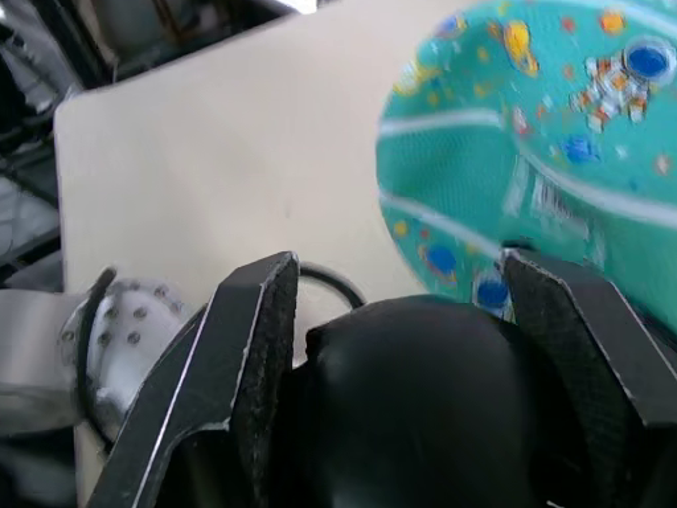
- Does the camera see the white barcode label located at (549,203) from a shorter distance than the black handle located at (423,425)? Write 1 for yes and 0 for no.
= 0
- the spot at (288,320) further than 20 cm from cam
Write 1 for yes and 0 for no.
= 0
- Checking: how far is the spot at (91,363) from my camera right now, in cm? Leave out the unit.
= 24.5
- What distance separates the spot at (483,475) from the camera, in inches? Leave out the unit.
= 2.4
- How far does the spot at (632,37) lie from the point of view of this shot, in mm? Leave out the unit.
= 175
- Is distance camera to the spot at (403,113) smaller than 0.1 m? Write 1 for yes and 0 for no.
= 0
